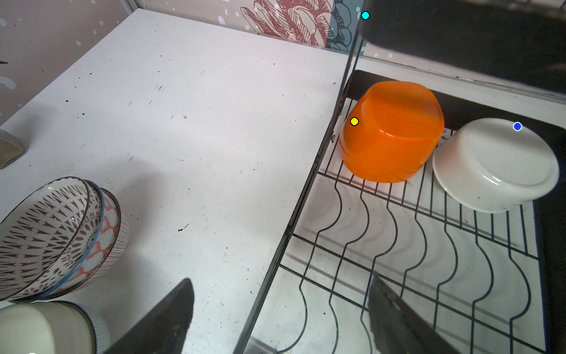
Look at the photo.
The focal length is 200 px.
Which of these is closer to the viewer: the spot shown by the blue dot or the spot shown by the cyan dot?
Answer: The spot shown by the cyan dot
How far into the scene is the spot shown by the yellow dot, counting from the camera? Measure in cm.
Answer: 25.9 centimeters
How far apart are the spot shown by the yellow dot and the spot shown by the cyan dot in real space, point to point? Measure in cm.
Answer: 19.8 centimeters
